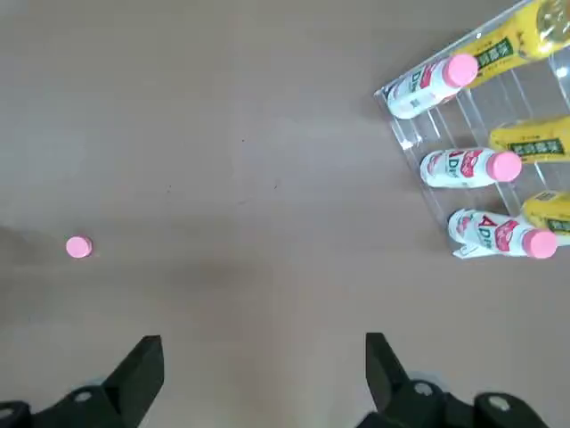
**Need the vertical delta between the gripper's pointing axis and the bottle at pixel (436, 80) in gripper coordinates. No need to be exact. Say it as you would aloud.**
Twenty centimetres up.

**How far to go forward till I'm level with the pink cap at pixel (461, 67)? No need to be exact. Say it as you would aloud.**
Thirty centimetres.

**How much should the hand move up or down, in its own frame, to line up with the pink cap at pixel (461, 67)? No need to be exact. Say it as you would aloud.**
Twenty-one centimetres up.

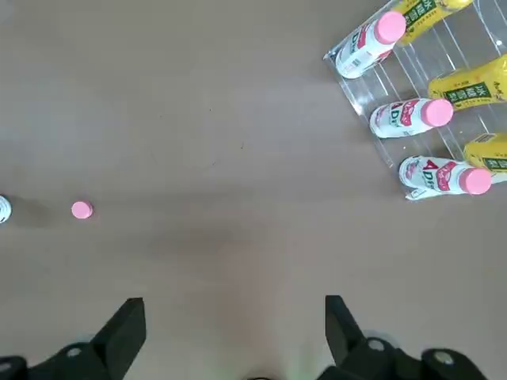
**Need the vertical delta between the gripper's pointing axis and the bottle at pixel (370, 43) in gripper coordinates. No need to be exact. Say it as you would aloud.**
Twenty-four centimetres up.

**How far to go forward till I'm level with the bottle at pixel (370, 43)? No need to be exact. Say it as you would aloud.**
Thirty-three centimetres.

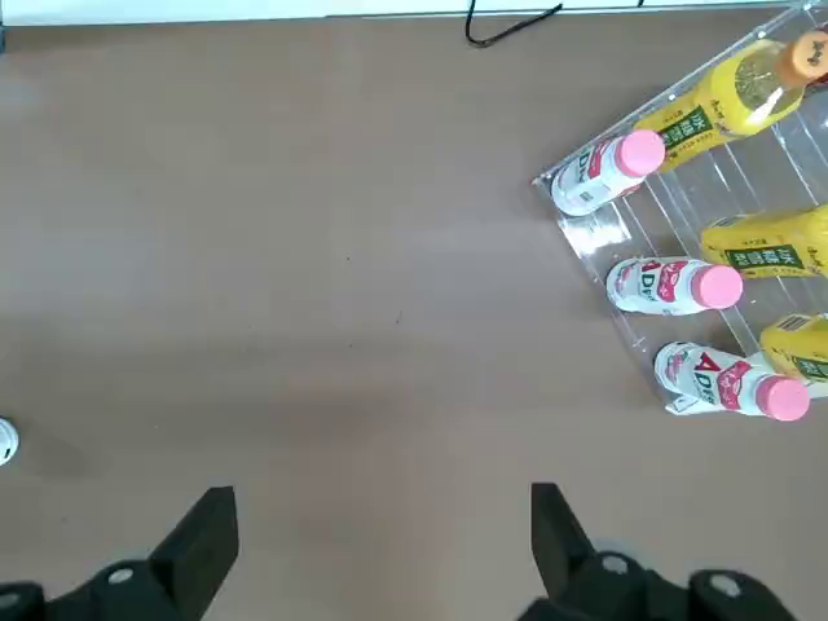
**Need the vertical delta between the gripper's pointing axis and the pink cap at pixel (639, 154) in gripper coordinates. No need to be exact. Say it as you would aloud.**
Sixteen centimetres up.

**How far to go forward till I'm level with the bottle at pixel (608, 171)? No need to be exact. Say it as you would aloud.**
Thirty-three centimetres.

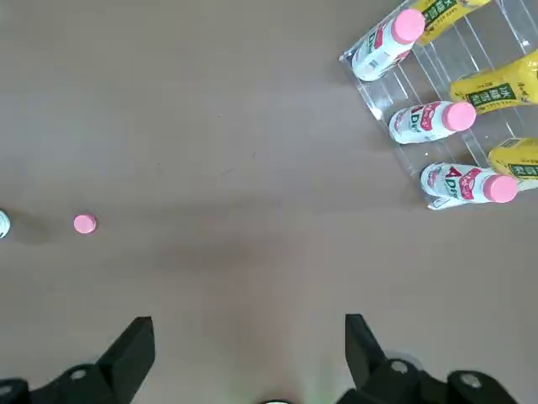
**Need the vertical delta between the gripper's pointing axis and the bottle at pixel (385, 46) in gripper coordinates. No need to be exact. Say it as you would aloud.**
Twenty-four centimetres up.

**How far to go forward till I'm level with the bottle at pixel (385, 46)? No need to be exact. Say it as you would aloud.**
Thirty-four centimetres.

